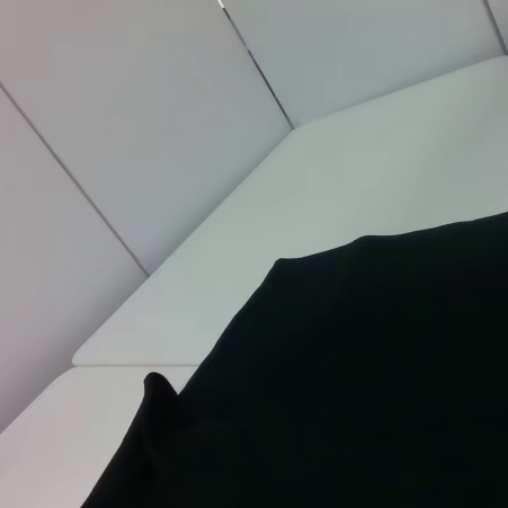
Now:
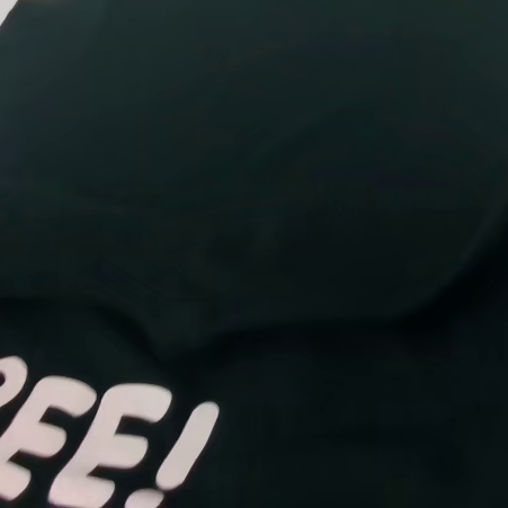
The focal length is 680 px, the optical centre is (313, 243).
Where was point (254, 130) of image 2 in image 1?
[481, 385]
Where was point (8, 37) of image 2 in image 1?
[267, 294]
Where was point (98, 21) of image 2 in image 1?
[339, 282]
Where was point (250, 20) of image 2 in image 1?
[469, 283]
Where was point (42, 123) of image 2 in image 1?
[298, 371]
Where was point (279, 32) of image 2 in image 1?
[497, 293]
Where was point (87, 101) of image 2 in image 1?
[334, 353]
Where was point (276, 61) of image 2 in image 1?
[496, 320]
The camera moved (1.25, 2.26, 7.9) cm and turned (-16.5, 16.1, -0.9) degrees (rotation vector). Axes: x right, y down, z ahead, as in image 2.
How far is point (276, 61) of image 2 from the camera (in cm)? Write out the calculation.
Match in image 1: (496, 320)
Lens distortion: small
Corrected for the turn = (496, 320) rotated by (16.5, -16.1, 0.9) degrees = (300, 123)
Disparity in y = 123 − 61 = 62 px
Pixels from centre = 123 − 243 = -120 px
Depth = (focal length × move down − pixels from centre × move ahead) / disparity = (680 × 2.26 − (-120) × 7.9) / 62 = (1536.8 − (-948)) / 62 = 2484.8 / 62 = 40.1 cm
